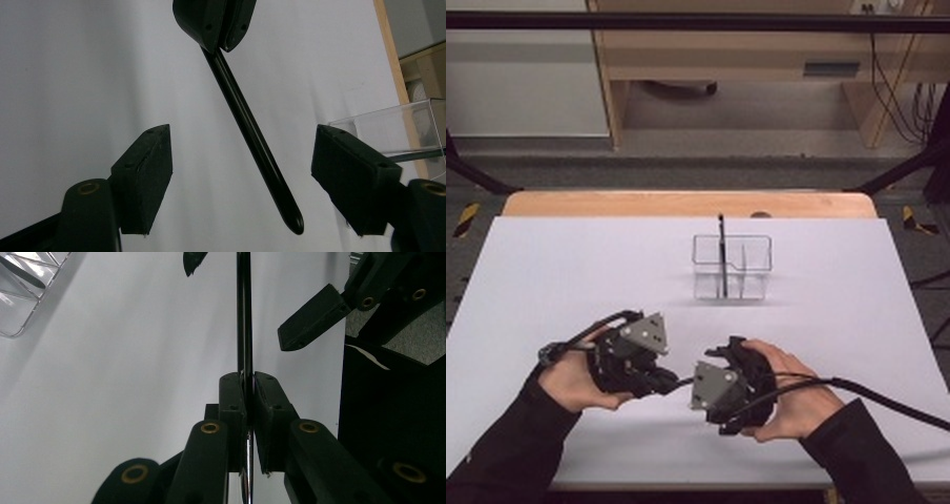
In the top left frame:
<question>Check whether pixel 331,66 lies at a greater depth than the black utensil near 252,140. Format: JSON</question>
<answer>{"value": true}</answer>
<question>Please give distance of the black utensil near 252,140 from pixel 244,94. Answer in cm. Format: JSON</question>
<answer>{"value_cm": 14.1}</answer>
<question>I need to know which is nearer the camera, pixel 127,26 or pixel 227,30. Format: JSON</question>
<answer>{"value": "pixel 227,30"}</answer>
<question>Pixel 409,26 nearer to the lens than pixel 244,94? Format: JSON</question>
<answer>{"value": false}</answer>
<question>What depth does the camera see pixel 222,167 at, in cm? Format: JSON</question>
<answer>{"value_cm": 20.0}</answer>
<question>Depth to pixel 259,138, please. Answer in cm. Format: JSON</question>
<answer>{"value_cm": 9.2}</answer>
